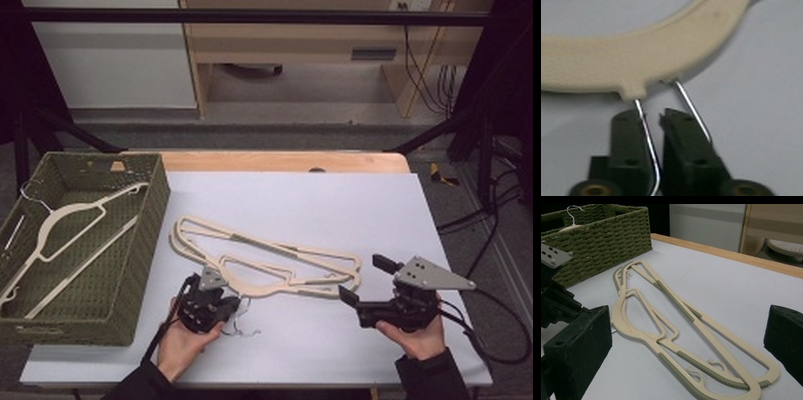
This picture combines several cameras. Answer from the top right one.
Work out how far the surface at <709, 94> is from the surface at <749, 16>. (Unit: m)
Around 0.046 m.
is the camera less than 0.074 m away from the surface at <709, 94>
No.
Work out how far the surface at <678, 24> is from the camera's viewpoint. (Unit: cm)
Depth: 11.8 cm.
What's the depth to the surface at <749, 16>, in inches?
Close to 6.1 in.
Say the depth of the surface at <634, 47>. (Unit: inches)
Approximately 4.2 in.
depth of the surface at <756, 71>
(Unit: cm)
Close to 14.2 cm.
